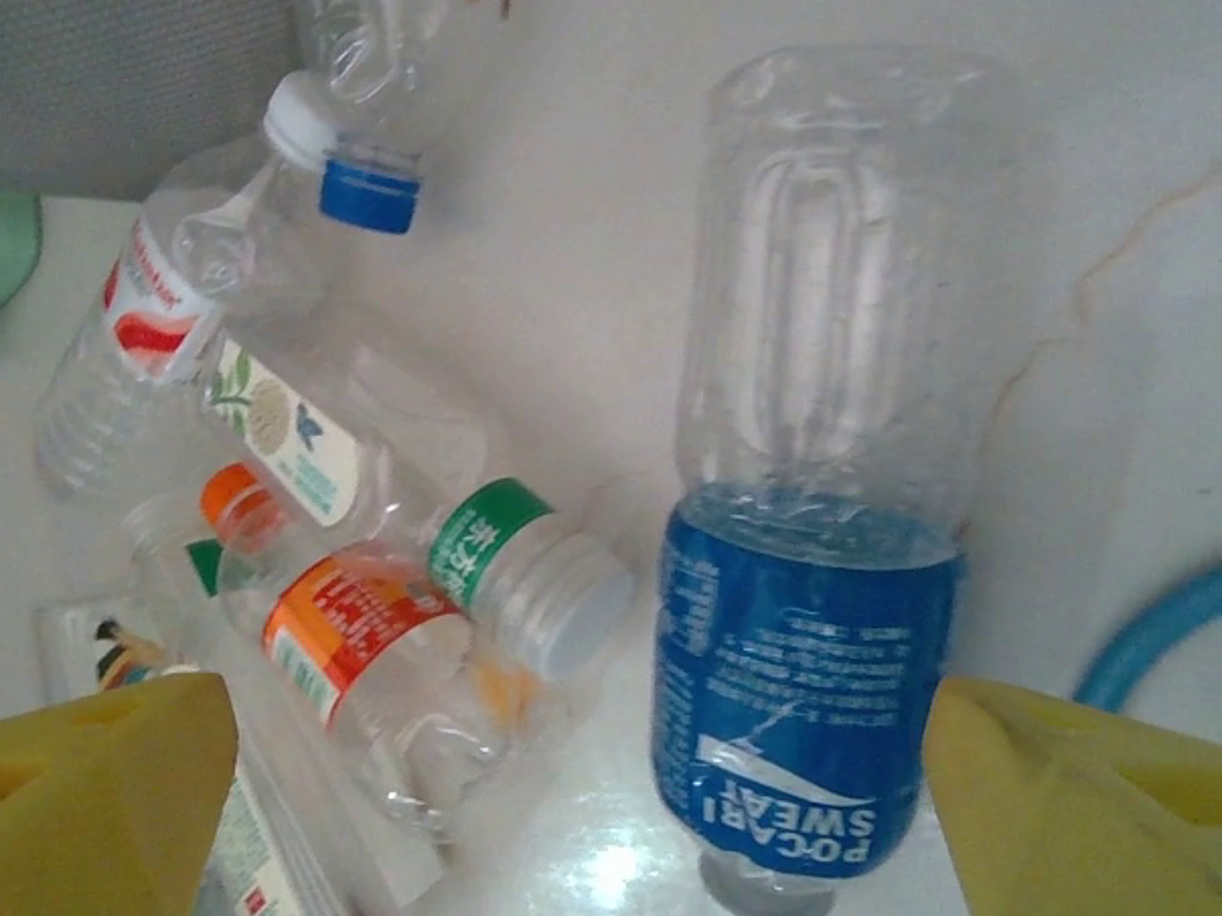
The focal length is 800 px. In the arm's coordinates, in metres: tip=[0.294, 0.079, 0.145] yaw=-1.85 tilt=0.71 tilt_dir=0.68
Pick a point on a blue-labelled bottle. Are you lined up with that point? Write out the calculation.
Blue-labelled bottle: pixel (807, 552)
Spot straight below the gripper: (792, 584)
Gap right in the image ≈ 0.002 m
Gap up in the image ≈ 0.006 m
Image right, in the arm's axes = (cos(yaw), sin(yaw)) = (cos(-1.85), sin(-1.85)) = (-0.276, -0.961)
Image up, in the arm's axes = (-sin(yaw), cos(yaw)) = (0.961, -0.276)
Move = gap right * image right + gap up * image up = 0.002 * (-0.276, -0.961) + 0.006 * (0.961, -0.276) = (0.005, -0.004) m
Goal = tip + move = (0.294, 0.079) + (0.005, -0.004) = (0.299, 0.075) m
Length of the move = sqrt(0.005^2 + (-0.004)^2) = 0.006 m
Lined up (within 0.02 m)? 0.006 < 0.02, so yes
